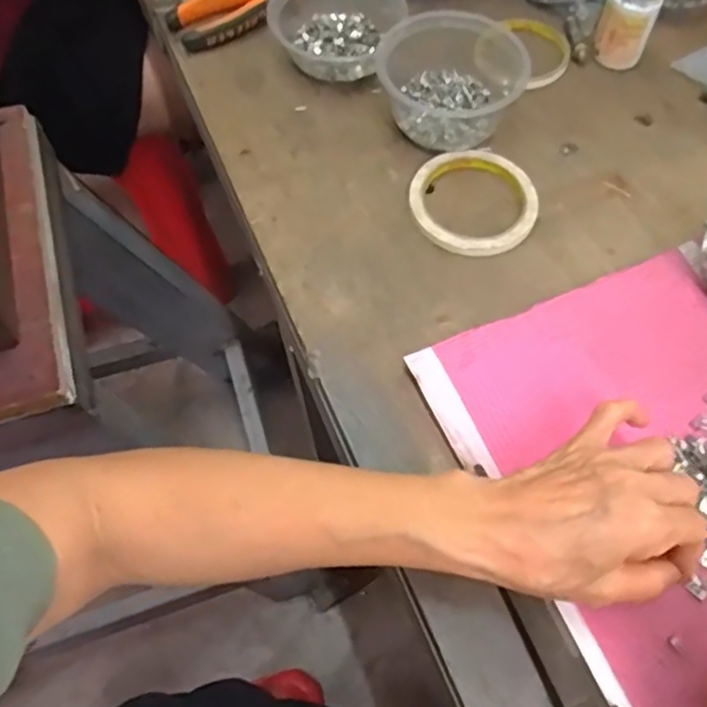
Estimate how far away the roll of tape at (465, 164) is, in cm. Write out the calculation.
Endpoints: (408, 202), (539, 202)
Actual size ≈ 10.2 cm
Size in the image = 539 - 408 = 131 px
Focal length ≈ 650 px
Depth = focal length * actual size / size in the image = 650 * 10.2 / 131 = 50.6 cm
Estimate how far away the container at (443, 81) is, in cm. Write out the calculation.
Endpoints: (376, 75), (530, 75)
Actual size ≈ 12.6 cm
Size in the image = 530 - 376 = 154 px
Depth = focal length * actual size / size in the image = 650 * 12.6 / 154 = 53.2 cm
